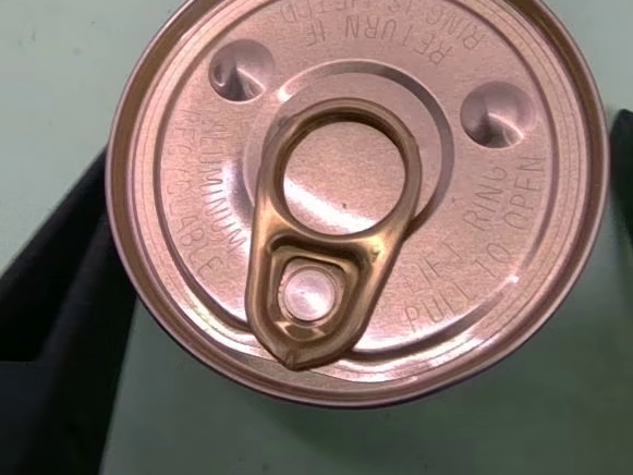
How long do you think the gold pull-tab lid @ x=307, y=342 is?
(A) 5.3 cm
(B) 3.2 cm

(B)

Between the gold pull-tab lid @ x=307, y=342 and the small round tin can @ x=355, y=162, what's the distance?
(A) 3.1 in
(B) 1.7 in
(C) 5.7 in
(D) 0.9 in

(D)

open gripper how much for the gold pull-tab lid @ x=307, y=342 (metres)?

0.017 m

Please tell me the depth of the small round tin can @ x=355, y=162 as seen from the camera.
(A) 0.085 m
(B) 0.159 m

(A)

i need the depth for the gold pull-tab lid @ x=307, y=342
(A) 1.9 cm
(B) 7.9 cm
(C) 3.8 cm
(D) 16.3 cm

(B)

